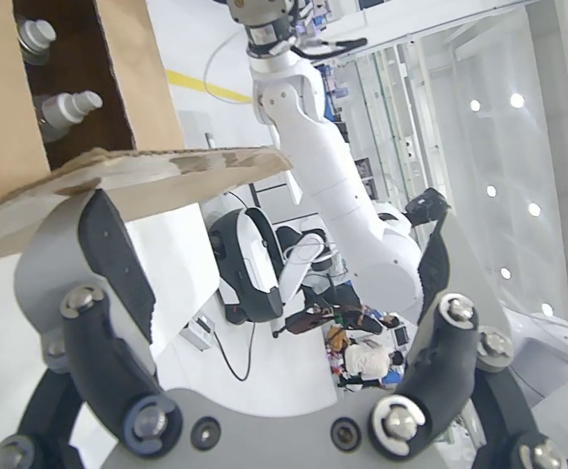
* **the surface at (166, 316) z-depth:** 1.8 ft.
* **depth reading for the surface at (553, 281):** 25.4 ft.
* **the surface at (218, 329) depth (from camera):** 6.6 ft.
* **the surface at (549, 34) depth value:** 20.3 ft.
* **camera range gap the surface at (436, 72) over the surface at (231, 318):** 18.3 ft.
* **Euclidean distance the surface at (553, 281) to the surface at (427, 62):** 19.6 ft.
